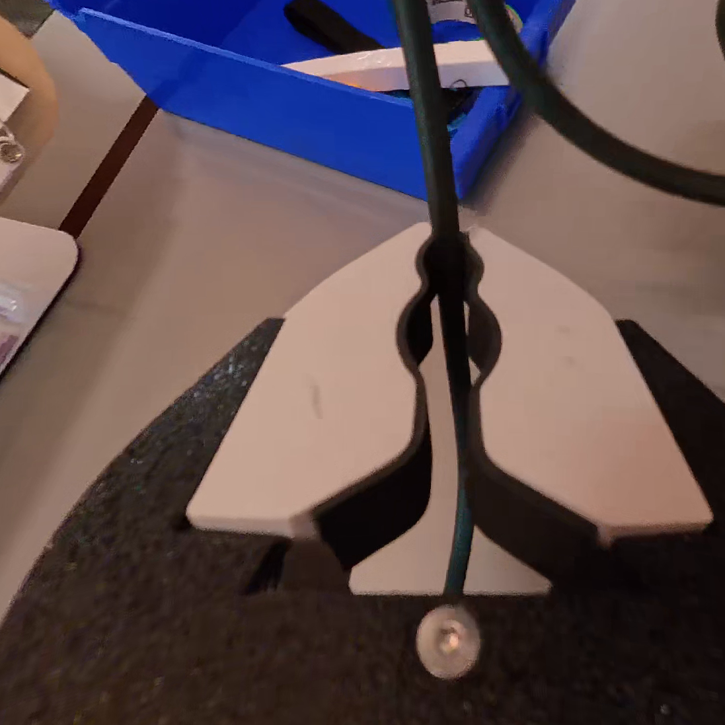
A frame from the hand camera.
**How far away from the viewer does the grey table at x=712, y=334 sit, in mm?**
around 269 mm

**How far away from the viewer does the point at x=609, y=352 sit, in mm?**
around 82 mm

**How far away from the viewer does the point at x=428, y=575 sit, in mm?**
around 274 mm

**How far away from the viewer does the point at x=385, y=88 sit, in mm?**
around 348 mm

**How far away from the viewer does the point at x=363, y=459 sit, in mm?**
around 74 mm

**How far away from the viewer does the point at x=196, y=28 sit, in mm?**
around 431 mm

